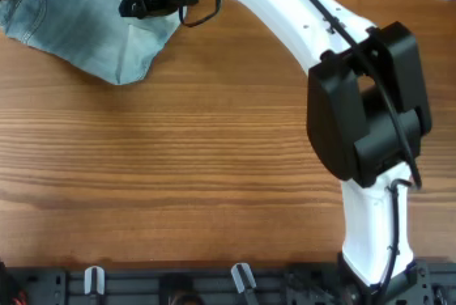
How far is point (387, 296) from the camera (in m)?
0.680
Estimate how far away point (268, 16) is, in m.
0.585
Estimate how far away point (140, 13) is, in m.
0.770
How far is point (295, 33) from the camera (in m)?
0.542
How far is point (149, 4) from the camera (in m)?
0.761
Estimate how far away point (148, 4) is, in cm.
75.9
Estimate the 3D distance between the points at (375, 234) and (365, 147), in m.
0.143
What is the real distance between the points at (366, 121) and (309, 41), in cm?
8.3
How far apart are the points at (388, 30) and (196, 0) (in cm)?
35.2
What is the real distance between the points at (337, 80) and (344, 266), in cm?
32.5
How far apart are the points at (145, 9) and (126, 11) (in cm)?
10.0
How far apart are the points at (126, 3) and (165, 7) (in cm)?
8.9
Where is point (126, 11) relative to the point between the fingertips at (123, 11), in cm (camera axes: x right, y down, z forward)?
0.4, 0.1, -1.2
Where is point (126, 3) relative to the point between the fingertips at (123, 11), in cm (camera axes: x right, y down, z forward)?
0.5, -0.9, -1.7
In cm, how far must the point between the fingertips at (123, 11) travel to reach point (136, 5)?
9.4
